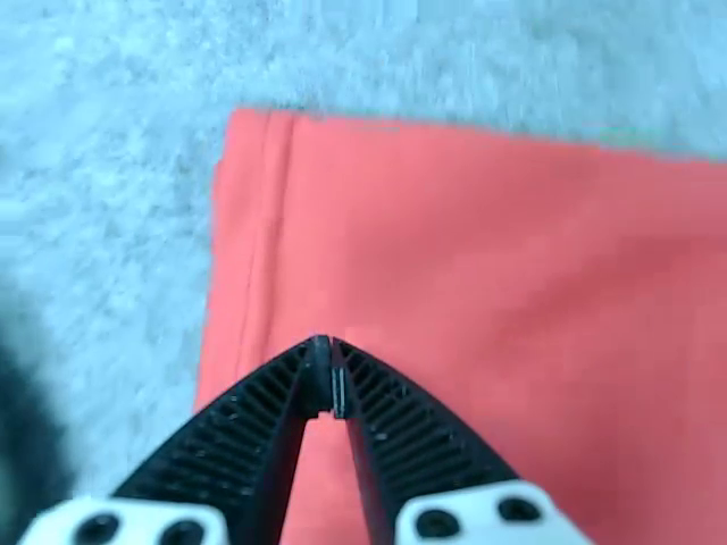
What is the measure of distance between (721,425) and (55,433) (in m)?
0.185

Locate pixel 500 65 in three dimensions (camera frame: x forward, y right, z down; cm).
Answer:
(15.5, 4.5, -6.0)

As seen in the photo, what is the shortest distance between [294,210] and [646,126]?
108 mm

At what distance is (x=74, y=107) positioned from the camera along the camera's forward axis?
15.2 centimetres

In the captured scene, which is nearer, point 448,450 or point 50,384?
point 448,450

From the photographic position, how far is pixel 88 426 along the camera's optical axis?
15.4 cm

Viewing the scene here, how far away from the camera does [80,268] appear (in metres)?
0.153

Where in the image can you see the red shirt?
(489, 261)

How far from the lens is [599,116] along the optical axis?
155 millimetres

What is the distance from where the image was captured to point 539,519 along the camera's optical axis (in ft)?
0.241

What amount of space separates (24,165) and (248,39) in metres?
0.075

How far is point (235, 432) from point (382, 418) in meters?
0.027

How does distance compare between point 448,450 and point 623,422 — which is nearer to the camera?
point 448,450

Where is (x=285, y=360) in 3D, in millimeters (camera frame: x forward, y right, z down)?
(114, -14, 21)

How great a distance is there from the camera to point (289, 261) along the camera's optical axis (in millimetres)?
149

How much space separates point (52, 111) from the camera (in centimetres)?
15.1

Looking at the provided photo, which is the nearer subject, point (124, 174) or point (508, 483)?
point (508, 483)

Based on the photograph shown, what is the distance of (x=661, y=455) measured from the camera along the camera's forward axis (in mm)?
135
